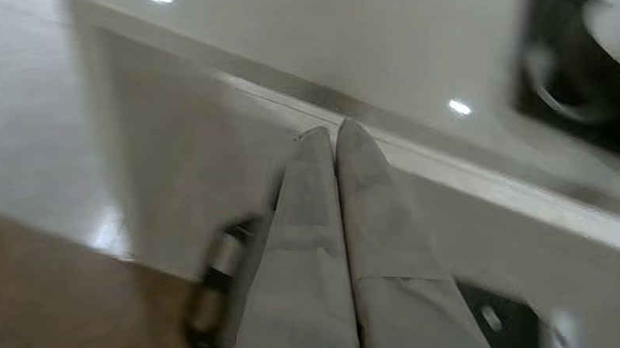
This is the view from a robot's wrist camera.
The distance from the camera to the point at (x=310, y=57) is 0.555 m.
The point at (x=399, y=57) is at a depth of 0.588 m.
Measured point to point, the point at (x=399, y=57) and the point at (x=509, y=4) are 0.207 m apart.
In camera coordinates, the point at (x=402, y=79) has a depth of 0.572 m.
